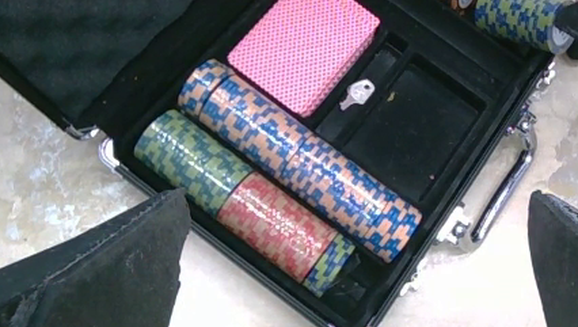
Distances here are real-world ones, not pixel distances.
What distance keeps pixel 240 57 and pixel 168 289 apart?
28.9 centimetres

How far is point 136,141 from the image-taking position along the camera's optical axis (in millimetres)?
388

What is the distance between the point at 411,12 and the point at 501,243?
18.8 centimetres

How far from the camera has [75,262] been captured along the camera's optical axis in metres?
0.104

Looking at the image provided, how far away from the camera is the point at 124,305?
0.119 metres

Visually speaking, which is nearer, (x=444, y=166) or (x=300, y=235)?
(x=300, y=235)

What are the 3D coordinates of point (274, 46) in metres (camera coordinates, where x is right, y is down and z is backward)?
(-0.009, -0.083, -0.417)

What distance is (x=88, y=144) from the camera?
0.425 meters

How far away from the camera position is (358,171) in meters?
0.380

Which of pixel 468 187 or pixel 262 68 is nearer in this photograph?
pixel 468 187

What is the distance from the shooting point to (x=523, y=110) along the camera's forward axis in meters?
0.406

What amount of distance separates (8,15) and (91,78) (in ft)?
0.225

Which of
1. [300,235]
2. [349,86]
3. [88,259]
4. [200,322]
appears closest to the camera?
[88,259]

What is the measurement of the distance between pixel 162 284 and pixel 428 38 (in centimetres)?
34.6

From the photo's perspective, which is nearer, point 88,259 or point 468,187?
point 88,259

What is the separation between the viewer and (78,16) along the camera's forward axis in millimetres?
353

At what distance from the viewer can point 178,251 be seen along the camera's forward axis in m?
0.149

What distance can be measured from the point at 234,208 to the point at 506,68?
0.226 m

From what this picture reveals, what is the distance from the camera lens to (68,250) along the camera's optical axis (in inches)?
4.38

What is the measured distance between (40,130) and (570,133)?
390 mm

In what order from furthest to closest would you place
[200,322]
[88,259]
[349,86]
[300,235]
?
[349,86]
[200,322]
[300,235]
[88,259]

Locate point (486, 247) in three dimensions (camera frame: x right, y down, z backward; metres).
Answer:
(0.143, 0.061, -0.412)

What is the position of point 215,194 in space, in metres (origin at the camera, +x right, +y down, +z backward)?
(-0.043, 0.018, -0.374)
